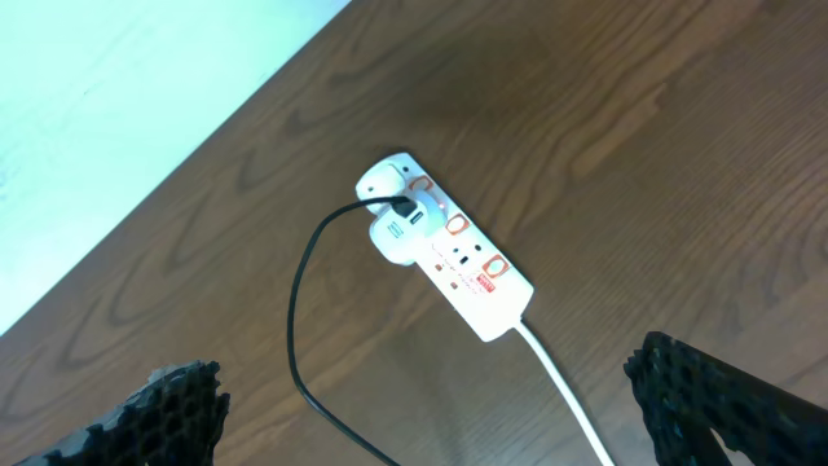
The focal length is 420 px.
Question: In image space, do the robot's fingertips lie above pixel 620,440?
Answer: yes

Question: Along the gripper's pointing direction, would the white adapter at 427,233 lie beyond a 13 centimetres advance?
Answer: yes

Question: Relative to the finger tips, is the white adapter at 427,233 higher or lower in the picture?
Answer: higher

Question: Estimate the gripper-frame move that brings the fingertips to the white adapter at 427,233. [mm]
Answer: right 14 millimetres, down 88 millimetres and forward 271 millimetres

